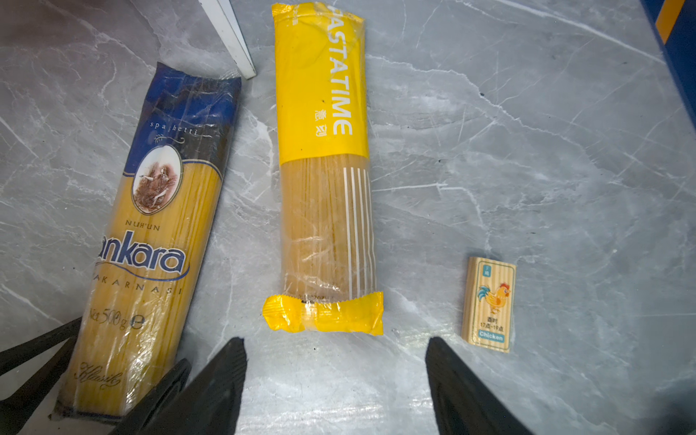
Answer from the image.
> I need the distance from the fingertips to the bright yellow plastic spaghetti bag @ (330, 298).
That's about 7.2cm.
